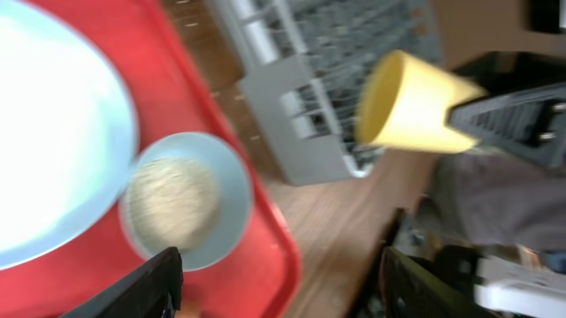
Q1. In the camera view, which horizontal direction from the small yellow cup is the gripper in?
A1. left

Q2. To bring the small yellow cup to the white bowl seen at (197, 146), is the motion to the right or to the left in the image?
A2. left

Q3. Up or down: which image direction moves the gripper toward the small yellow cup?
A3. up

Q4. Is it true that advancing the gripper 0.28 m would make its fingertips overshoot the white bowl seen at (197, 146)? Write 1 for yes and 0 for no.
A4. 1

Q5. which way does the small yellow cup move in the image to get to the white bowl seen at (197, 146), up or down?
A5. down

